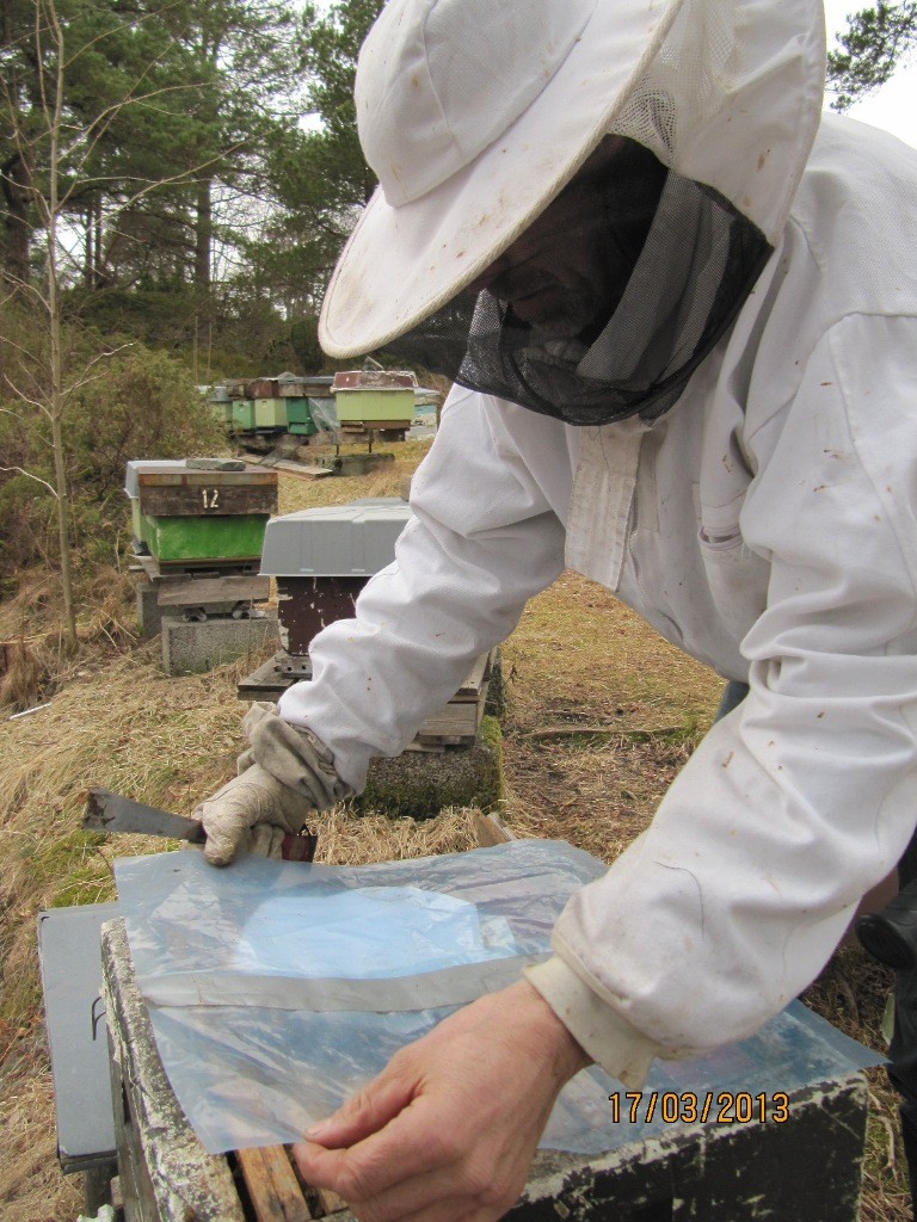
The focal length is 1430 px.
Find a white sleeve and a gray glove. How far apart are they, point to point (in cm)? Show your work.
White sleeve: at (437, 588), depth ≈ 151.8 cm
Gray glove: at (269, 790), depth ≈ 147.4 cm
Difference in the image plane ≈ 27.0 cm
Depth difference = 151.8 − 147.4 = 4.4 cm
Total distance = √(difference in the image plane² + depth difference²) = √(27.0² + 4.4²) = 27.4 cm
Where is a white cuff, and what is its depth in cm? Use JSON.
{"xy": [595, 1023], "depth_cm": 108.1}
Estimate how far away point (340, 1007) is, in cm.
125.3
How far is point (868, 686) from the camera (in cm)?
107.0
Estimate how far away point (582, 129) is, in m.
1.06
